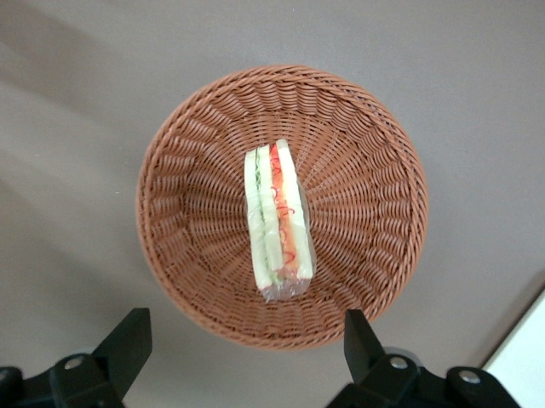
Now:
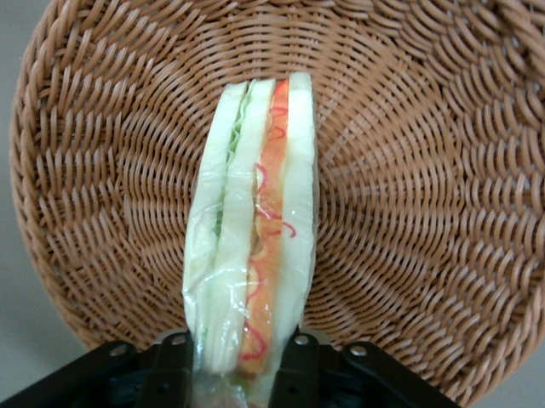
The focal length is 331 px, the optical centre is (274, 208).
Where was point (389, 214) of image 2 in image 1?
[340, 210]
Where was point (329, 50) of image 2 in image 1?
[298, 131]
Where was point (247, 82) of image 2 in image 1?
[255, 149]
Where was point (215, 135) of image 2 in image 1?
[247, 177]
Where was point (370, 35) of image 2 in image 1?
[317, 121]
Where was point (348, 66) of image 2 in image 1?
[308, 138]
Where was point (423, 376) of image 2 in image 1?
[370, 293]
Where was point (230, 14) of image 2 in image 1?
[244, 117]
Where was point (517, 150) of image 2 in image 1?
[392, 171]
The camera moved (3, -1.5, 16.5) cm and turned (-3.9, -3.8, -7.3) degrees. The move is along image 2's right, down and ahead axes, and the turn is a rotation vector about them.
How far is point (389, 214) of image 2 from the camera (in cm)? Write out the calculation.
In image 1: (340, 210)
Lens distortion: small
With the camera's turn undone = (340, 210) rotated by (3.9, 3.8, 7.3) degrees = (364, 197)
Disparity in x = 364 - 389 = -25 px
Pixels from centre = 364 - 274 = 90 px
Depth = (focal length * move right - pixels from centre * move ahead) / disparity = (331 * 3 - 90 * 16.5) / (-25) = (993 - 1485) / (-25) = -492 / (-25) = 19.7 cm
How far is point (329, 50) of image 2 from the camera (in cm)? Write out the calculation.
In image 1: (298, 131)
Lens distortion: small
With the camera's turn undone = (298, 131) rotated by (3.9, 3.8, 7.3) degrees = (332, 111)
Disparity in y = 111 - 50 = 61 px
Pixels from centre = 111 - 208 = -97 px
Depth = (focal length * move down - pixels from centre * move ahead) / disparity = (331 * (-1.5) - (-97) * 16.5) / 61 = (-496.5 - (-1600.5)) / 61 = 1104 / 61 = 18.1 cm
